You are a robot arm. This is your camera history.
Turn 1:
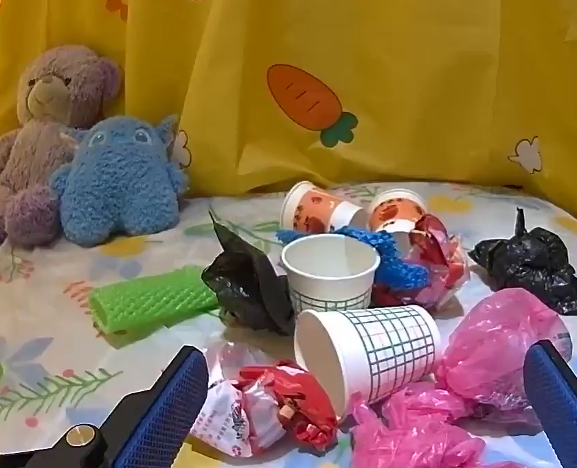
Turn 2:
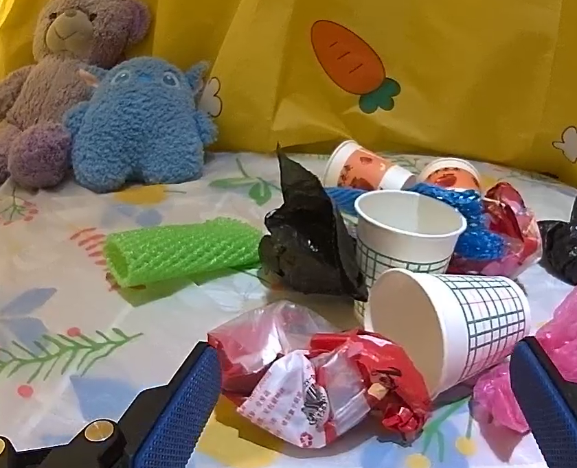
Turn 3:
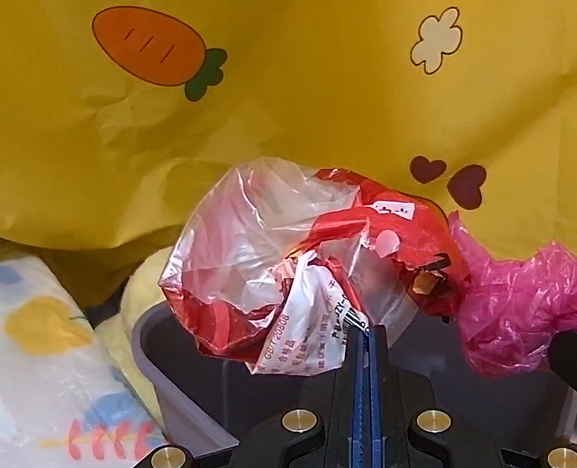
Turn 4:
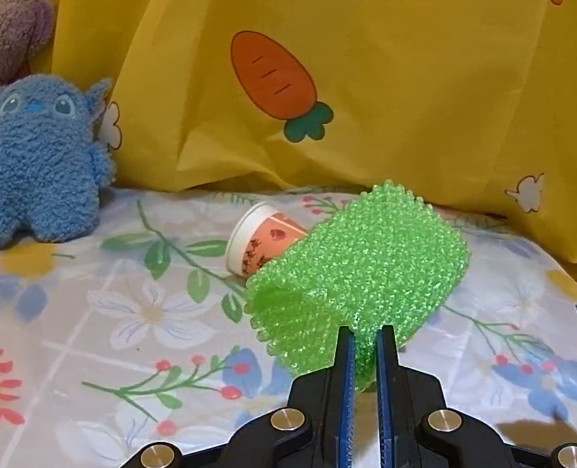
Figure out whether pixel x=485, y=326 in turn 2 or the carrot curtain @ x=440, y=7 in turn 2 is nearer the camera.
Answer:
Pixel x=485, y=326 in turn 2
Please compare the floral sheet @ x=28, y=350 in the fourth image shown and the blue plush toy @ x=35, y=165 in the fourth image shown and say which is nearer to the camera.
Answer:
The floral sheet
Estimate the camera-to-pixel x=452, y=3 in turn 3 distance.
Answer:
335 mm
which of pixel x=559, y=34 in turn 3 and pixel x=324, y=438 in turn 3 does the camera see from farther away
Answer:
Pixel x=559, y=34 in turn 3
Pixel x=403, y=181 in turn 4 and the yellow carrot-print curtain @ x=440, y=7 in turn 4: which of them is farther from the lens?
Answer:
Pixel x=403, y=181 in turn 4
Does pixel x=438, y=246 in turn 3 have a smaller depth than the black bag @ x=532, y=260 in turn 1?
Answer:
Yep
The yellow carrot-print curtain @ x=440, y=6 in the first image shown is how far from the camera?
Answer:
476 mm
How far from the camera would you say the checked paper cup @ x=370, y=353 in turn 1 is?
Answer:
224 mm
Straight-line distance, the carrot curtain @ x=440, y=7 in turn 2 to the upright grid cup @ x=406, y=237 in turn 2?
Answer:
441 mm
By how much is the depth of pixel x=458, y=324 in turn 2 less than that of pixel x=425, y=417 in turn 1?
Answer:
32 mm
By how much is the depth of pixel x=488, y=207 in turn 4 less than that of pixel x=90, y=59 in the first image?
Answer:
101 mm
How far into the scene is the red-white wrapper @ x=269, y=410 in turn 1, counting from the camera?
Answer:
210 mm
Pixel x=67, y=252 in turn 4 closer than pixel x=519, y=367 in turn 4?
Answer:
Nope
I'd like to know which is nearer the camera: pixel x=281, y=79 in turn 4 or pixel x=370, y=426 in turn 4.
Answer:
Pixel x=370, y=426 in turn 4
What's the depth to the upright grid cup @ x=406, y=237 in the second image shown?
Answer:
215 mm
